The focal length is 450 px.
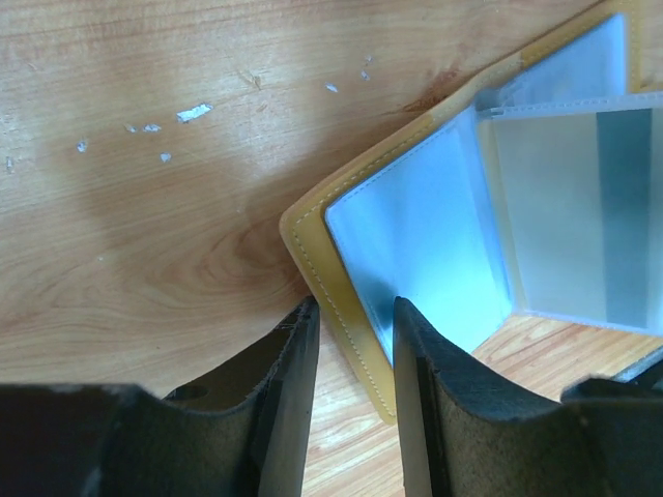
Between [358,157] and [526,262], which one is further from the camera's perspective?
[526,262]

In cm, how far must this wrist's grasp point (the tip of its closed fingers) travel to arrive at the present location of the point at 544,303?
7.7

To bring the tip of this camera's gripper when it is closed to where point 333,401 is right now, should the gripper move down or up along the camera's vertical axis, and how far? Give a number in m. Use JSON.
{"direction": "down", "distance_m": 0.041}

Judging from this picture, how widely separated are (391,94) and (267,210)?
0.167 ft

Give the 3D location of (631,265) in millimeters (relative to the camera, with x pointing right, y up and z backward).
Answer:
(96, -5, -137)

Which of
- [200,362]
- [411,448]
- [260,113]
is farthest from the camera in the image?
[200,362]

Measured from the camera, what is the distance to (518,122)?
0.135 metres

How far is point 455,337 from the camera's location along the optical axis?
170 mm

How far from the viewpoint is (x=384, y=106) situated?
0.443 ft

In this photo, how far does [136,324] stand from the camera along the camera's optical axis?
0.423 ft

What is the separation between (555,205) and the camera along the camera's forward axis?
142 millimetres

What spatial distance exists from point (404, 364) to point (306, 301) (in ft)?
0.133

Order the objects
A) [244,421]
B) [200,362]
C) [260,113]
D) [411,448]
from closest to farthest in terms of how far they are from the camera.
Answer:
[244,421] → [411,448] → [260,113] → [200,362]

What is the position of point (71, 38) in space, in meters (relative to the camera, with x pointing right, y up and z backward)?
(-0.055, 0.045, -0.098)

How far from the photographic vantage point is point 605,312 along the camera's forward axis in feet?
0.503

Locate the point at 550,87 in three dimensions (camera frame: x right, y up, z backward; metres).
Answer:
(0.075, 0.055, -0.149)

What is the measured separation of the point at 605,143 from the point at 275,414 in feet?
0.381

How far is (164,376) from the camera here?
0.139 meters

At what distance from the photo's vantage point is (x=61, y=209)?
0.362 feet

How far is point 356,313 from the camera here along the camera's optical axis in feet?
0.479

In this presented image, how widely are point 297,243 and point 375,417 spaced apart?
0.101 m

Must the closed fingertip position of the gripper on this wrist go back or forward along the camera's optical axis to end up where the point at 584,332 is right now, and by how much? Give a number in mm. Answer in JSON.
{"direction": "forward", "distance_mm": 92}

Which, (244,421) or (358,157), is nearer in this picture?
(244,421)

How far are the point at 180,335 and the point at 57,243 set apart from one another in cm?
4.2

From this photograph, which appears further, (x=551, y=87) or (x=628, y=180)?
(x=551, y=87)

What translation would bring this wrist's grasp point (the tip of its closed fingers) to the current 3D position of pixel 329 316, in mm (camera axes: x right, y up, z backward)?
(-8, -3, 6)

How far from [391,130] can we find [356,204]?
0.028 m
